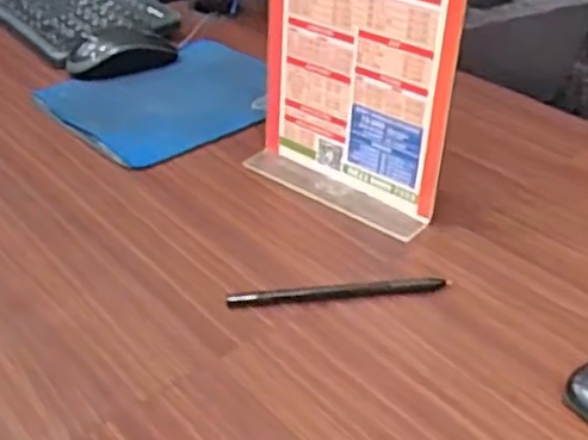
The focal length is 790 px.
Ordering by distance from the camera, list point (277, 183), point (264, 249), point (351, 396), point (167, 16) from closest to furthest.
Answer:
point (351, 396), point (264, 249), point (277, 183), point (167, 16)

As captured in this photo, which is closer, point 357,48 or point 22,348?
point 22,348

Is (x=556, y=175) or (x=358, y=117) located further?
(x=556, y=175)

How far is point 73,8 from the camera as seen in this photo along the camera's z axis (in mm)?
849

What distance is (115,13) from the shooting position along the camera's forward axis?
2.738ft

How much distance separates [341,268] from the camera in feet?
1.712

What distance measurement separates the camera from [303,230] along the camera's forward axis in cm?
55.7

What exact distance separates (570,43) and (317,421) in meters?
0.475

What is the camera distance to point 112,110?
0.689 m

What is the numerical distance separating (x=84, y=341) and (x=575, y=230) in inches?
13.58

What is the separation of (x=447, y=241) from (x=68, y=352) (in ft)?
0.870

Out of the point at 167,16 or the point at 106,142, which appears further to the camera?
the point at 167,16

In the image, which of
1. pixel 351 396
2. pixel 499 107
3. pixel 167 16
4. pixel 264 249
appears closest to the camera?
pixel 351 396

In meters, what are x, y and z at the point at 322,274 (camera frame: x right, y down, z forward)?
(0.018, 0.035, 0.517)

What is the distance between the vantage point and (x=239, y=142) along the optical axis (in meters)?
0.654

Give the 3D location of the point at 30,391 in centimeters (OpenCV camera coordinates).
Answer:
(-14.1, 9.2, 42.0)

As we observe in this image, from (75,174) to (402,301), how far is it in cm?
27.2

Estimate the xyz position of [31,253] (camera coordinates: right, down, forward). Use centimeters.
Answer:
(-17.6, 2.3, 52.3)

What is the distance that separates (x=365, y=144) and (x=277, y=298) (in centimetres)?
14.6

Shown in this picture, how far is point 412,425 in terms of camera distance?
420mm

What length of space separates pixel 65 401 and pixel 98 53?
1.448 feet

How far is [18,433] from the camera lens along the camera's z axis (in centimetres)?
39.5

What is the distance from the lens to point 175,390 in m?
0.428
